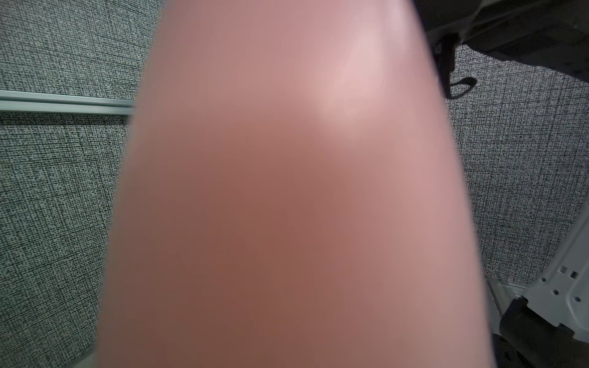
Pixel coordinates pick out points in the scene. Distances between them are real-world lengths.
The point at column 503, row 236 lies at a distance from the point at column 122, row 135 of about 953 millimeters.
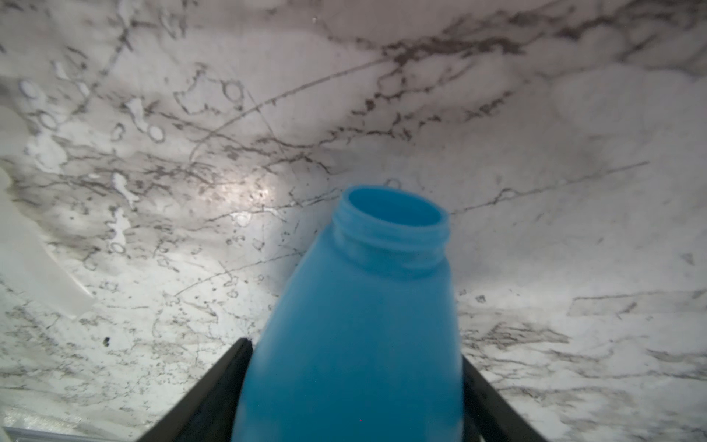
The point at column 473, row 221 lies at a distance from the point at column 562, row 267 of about 44 millimeters.
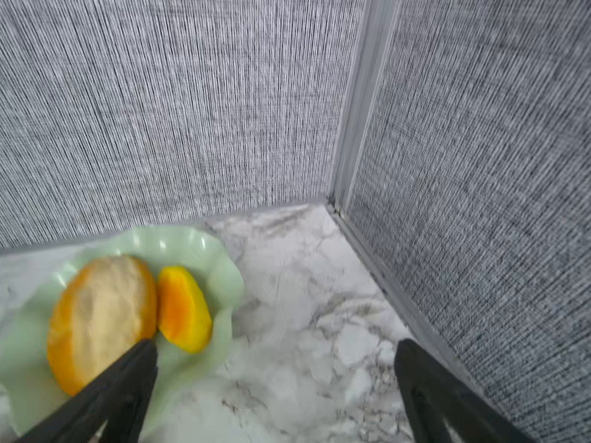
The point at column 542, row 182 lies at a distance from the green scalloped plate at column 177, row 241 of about 405 millimeters.
